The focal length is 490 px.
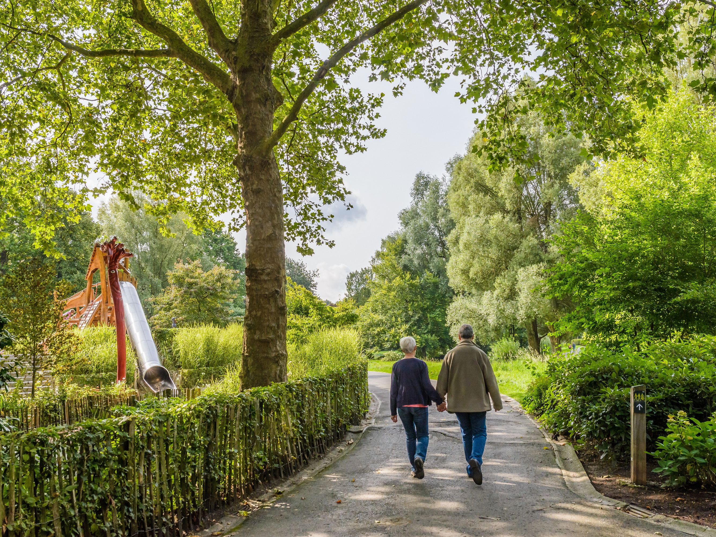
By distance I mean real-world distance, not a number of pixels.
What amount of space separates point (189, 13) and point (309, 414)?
34.9 feet

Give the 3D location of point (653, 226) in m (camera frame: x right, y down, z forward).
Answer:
(5.75, -0.82, 9.60)

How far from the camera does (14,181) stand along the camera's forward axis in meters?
12.1

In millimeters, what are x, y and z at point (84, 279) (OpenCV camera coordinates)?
(-23187, 921, 41961)

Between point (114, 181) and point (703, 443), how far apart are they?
13432 millimetres

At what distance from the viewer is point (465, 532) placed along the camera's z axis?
447cm

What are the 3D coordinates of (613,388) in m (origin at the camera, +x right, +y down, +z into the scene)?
(3.68, 1.73, 7.13)

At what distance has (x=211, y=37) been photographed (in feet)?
28.0

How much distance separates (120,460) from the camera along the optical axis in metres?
4.09

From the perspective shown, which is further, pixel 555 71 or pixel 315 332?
pixel 315 332

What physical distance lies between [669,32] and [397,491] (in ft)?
26.8

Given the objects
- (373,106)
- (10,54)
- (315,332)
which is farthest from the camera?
(315,332)

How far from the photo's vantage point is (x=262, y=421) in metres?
6.23

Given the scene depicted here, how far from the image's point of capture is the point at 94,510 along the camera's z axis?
3819 millimetres

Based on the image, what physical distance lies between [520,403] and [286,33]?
35.4 feet

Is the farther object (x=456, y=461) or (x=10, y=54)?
(x=10, y=54)

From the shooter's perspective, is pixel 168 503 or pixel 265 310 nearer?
pixel 168 503

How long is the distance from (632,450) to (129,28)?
13.1 m

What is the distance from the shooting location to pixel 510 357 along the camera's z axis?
25.7 metres

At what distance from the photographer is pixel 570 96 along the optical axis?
8.78 meters

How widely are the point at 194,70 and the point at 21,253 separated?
34.7 meters

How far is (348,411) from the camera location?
9969mm

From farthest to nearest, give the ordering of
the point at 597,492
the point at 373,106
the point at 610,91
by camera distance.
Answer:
the point at 373,106, the point at 610,91, the point at 597,492
